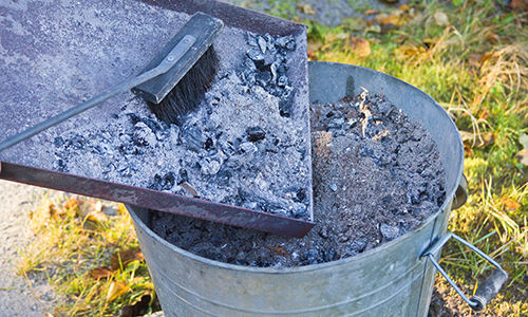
Straight-line distance, the bucket handle attachment at column 483, row 286 to the brush bristle at column 188, row 90: 0.386m.
